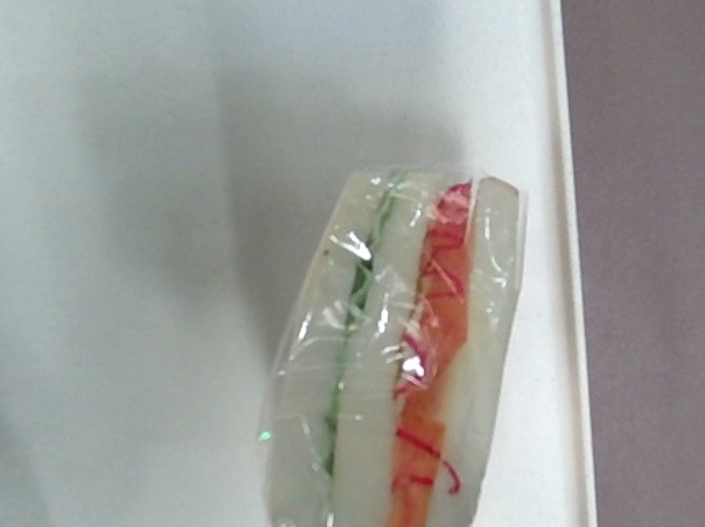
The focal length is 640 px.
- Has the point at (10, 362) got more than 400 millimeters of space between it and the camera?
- Nope
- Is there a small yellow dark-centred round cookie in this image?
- Nope
